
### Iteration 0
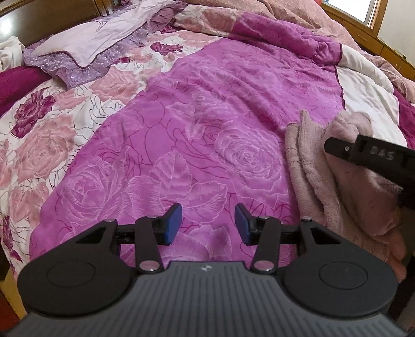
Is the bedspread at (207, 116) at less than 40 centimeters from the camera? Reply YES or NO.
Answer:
YES.
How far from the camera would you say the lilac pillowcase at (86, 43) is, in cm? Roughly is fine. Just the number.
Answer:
33
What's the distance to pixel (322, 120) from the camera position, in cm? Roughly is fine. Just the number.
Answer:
32
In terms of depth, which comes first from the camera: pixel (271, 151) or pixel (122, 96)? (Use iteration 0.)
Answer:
pixel (271, 151)

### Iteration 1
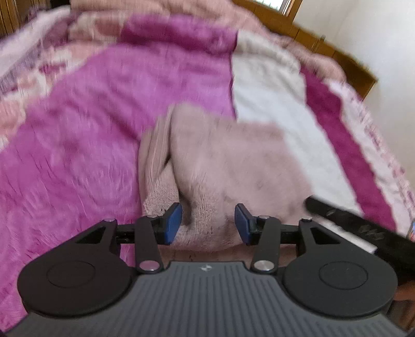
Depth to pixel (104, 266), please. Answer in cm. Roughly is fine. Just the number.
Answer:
5
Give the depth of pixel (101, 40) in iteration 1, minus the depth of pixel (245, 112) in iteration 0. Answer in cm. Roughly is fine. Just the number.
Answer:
18
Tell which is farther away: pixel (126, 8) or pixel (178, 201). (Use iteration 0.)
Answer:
pixel (126, 8)
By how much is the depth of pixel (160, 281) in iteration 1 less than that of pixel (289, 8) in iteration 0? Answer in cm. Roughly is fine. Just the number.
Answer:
57
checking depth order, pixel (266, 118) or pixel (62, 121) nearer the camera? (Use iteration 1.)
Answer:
pixel (62, 121)
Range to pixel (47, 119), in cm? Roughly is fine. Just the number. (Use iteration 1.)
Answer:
24
